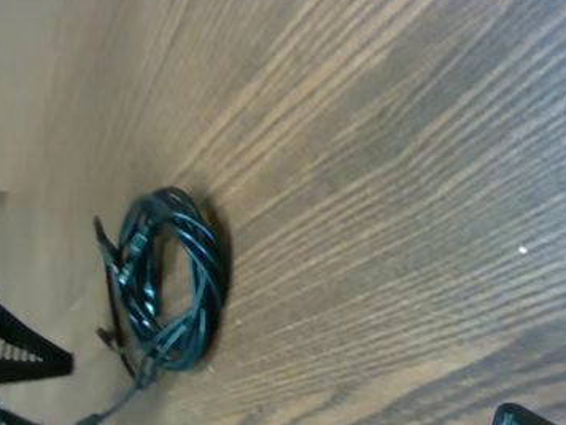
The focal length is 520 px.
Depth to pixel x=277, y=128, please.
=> 0.253 metres
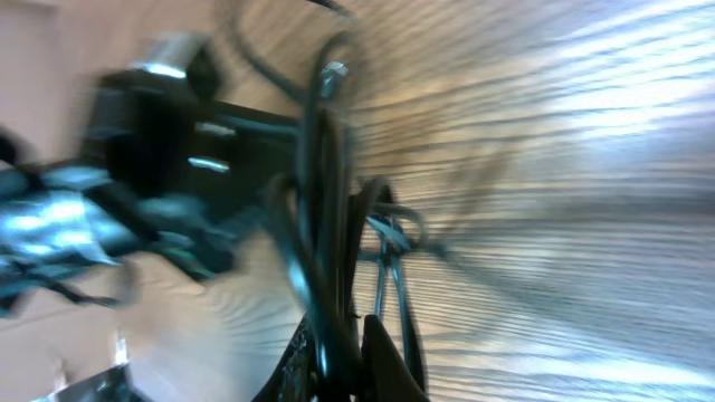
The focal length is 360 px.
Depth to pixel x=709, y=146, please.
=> 0.148 metres
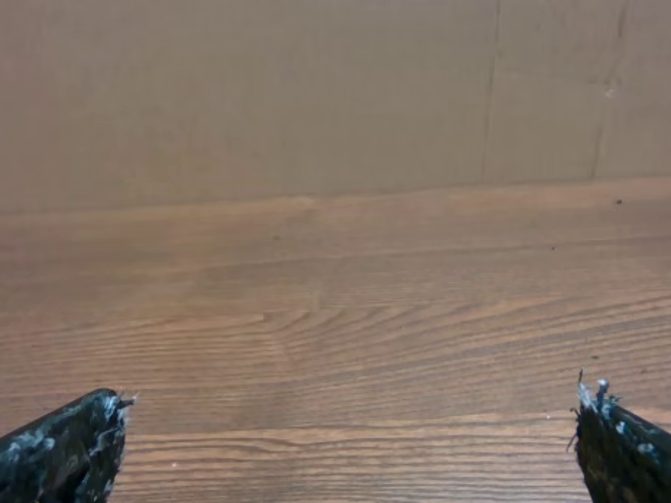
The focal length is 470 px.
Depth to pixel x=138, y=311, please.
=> 0.430 metres
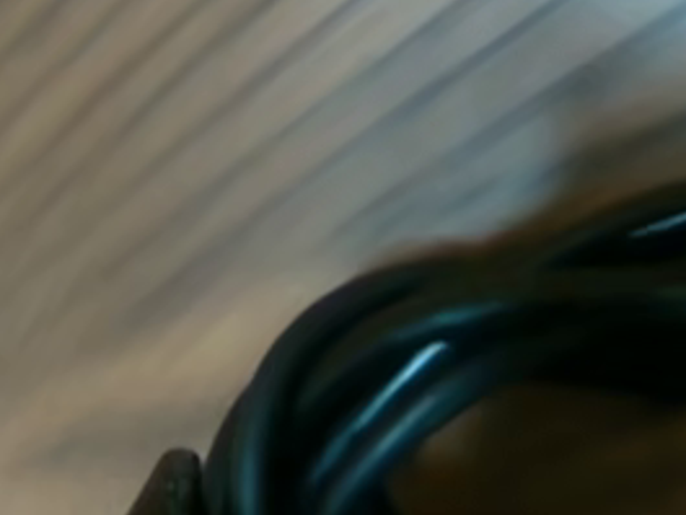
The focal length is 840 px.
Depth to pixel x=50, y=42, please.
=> 0.114 metres
